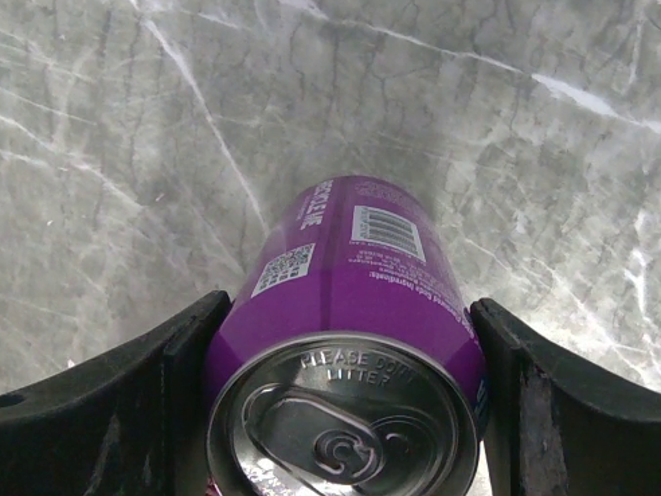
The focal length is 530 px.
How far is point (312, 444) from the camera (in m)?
0.108
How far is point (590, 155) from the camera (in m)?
0.195
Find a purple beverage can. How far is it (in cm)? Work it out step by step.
Location: (345, 390)
Edge pixels: (205, 371), (483, 359)
Size in the image = sqrt((483 - 205)^2 + (371 - 359)^2) = 278 px
True size ≈ 5.9 cm
Distance from the camera = focal length * true size / size in the image = 530 * 5.9 / 278 = 11.2 cm
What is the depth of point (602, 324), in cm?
21.5
